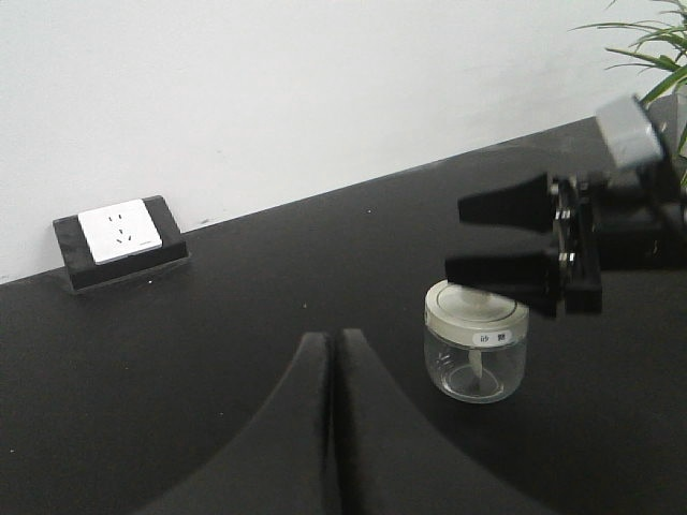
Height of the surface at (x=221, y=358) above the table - 0 centimetres.
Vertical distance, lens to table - 31 centimetres.
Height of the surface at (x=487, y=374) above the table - 4 centimetres.
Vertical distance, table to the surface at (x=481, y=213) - 14 centimetres.
